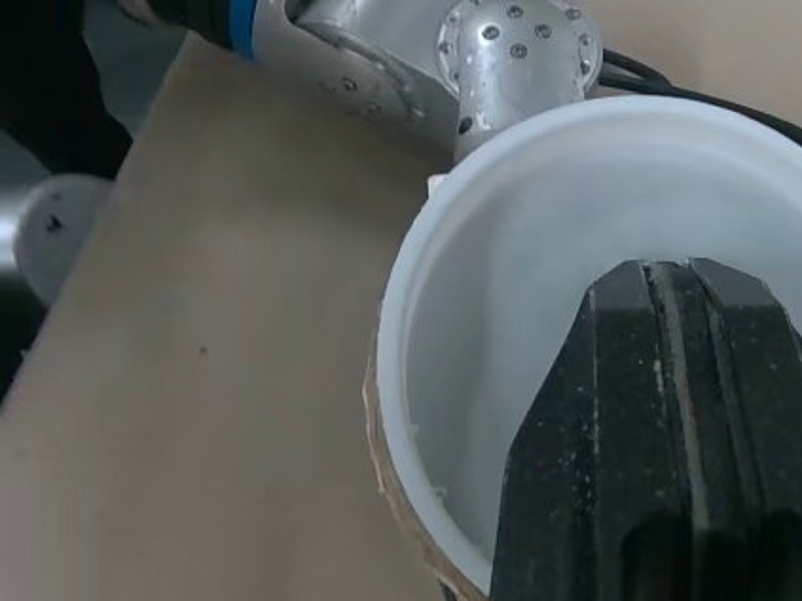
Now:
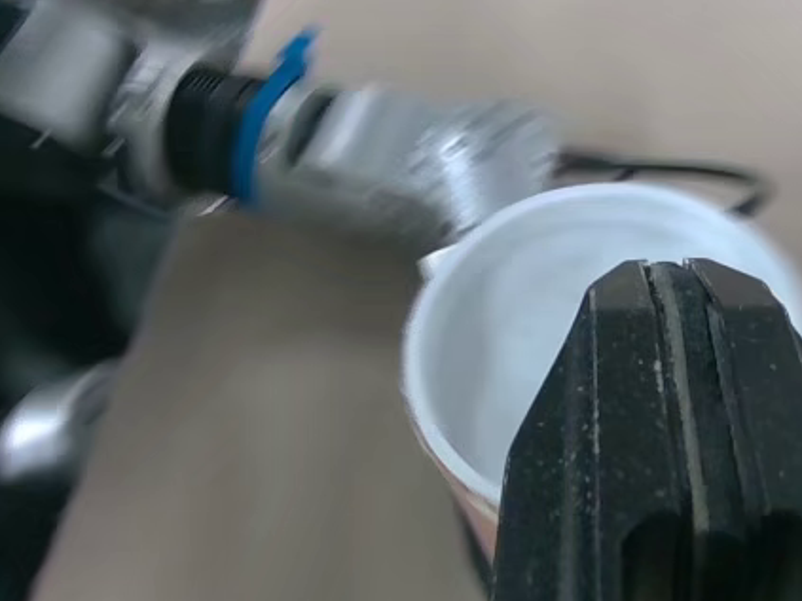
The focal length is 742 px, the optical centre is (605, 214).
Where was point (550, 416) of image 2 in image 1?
on the gripper
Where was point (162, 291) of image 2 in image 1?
[134, 131]
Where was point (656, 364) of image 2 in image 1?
on the gripper
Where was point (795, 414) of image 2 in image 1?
on the gripper
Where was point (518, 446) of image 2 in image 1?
on the gripper
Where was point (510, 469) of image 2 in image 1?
on the gripper
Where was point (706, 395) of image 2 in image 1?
on the gripper
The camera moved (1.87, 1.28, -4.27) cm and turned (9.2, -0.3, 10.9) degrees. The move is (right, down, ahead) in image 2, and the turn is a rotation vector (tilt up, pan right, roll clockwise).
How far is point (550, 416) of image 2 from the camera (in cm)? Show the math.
Same point in image 1: it moves with the camera, so can't triangulate
Estimated depth ≈ 6.5 cm
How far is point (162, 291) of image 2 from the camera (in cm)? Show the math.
Same point in image 1: (134, 131)
Lens distortion: small
With the camera's turn undone = (134, 131) rotated by (-9.2, 0.3, -10.9) degrees = (141, 340)
Disparity in y = 340 − 291 = 49 px
Pixels from centre = 340 − 214 = 126 px
Depth = (focal length × move down − pixels from centre × move ahead) / disparity = (742 × 1.28 − 126 × (-4.27)) / 49 = (949.76 − (-538.02)) / 49 = 1487.78 / 49 = 30.4 cm
